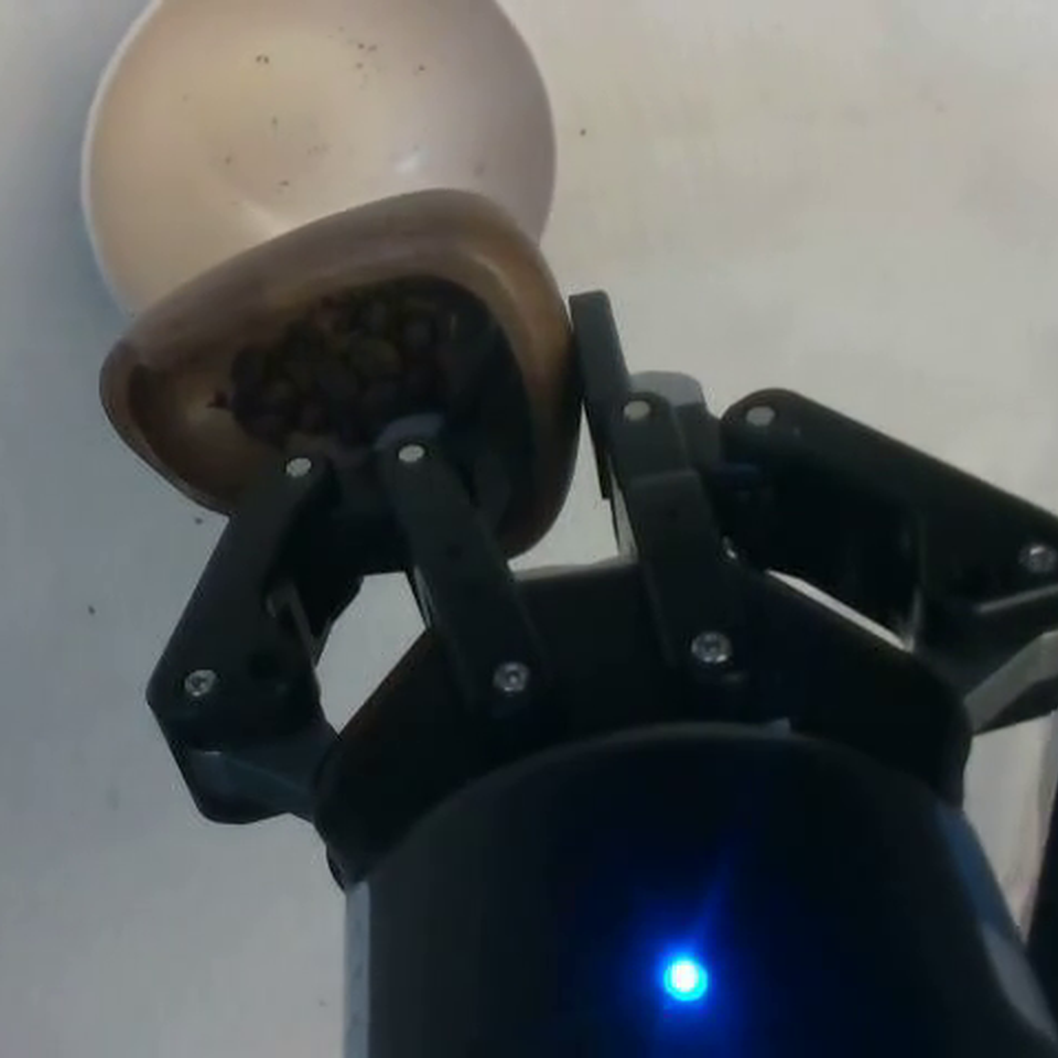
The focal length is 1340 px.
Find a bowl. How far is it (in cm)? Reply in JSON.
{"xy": [252, 120], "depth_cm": 37.0}
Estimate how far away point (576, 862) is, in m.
0.112
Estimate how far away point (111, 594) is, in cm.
45.0
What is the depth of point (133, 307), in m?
0.339
